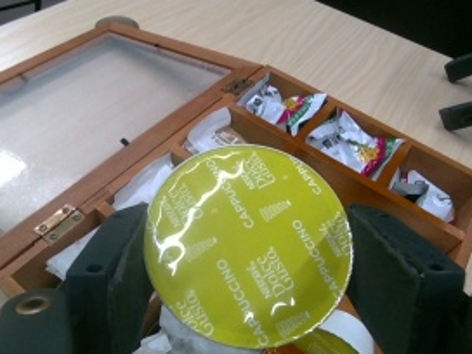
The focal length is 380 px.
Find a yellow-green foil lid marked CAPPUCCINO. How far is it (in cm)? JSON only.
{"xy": [249, 238], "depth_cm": 8.9}
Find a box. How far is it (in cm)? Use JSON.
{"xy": [11, 160], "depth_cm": 28.5}
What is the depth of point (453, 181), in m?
0.273
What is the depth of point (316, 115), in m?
0.286
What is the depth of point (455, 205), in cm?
28.0
